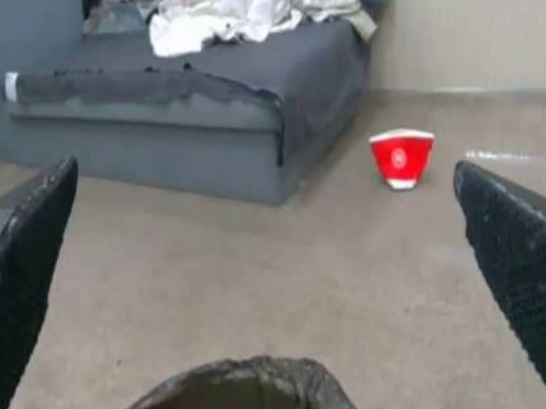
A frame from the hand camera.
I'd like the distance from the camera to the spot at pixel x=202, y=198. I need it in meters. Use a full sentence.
The spot at pixel x=202, y=198 appears at a camera distance of 1.32 m.
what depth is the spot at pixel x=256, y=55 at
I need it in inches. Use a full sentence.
Along the camera's viewing axis, the spot at pixel x=256, y=55 is 49 in out.
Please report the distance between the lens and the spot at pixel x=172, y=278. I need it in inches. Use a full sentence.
In camera coordinates, the spot at pixel x=172, y=278 has a depth of 42 in.
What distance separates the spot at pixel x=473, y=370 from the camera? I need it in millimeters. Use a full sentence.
Measured from the camera, the spot at pixel x=473, y=370 is 776 mm away.
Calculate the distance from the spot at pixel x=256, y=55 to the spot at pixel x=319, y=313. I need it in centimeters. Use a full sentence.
Measured in 3D, the distance from the spot at pixel x=256, y=55 to the spot at pixel x=319, y=313 is 57 cm.
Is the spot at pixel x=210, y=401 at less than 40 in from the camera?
yes
